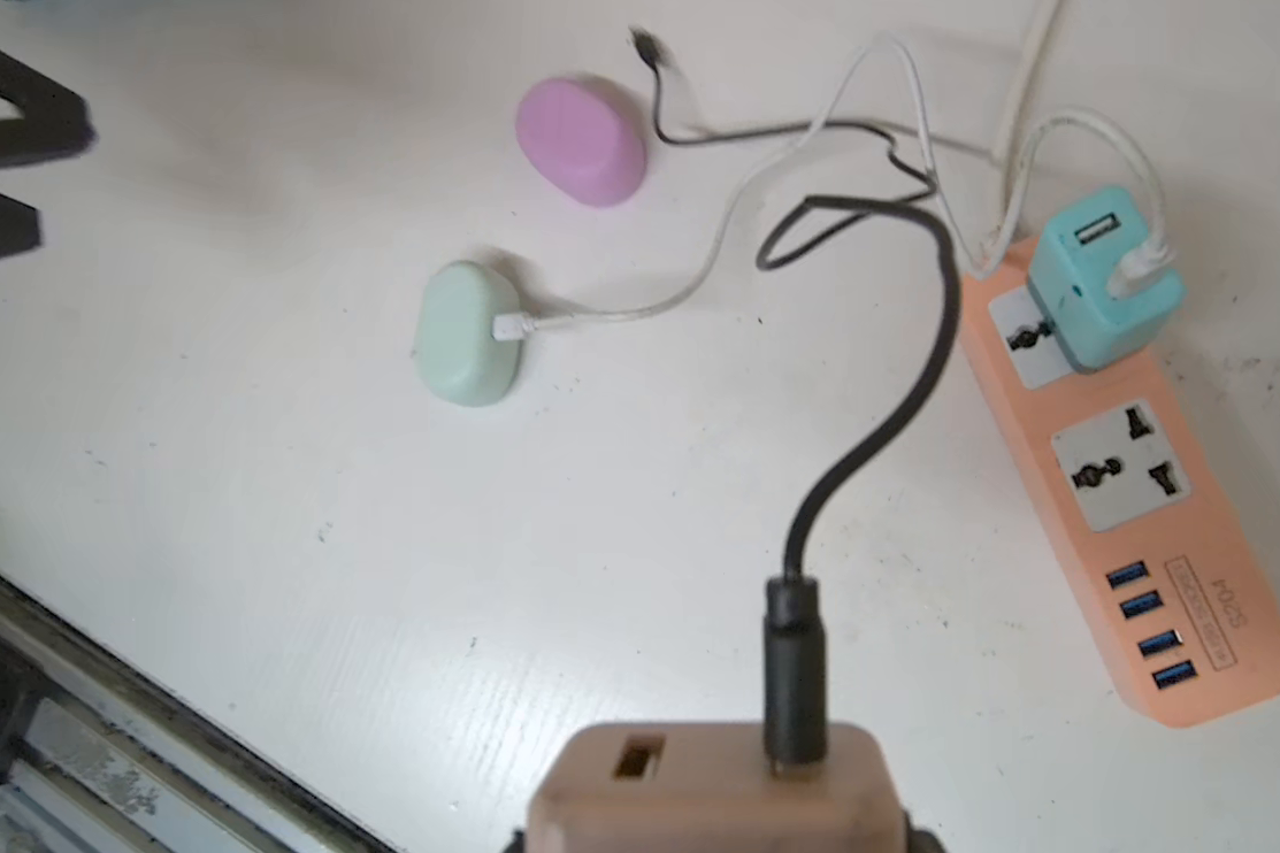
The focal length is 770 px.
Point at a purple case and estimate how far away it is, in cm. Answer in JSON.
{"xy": [583, 140], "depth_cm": 33.8}
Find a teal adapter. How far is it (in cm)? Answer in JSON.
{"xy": [1102, 285], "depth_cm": 22.2}
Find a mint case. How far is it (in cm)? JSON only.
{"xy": [467, 333], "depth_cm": 34.0}
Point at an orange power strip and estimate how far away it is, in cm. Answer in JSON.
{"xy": [1135, 489], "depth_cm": 25.6}
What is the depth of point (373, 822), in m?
0.33
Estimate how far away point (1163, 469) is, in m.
0.26
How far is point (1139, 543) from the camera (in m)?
0.25
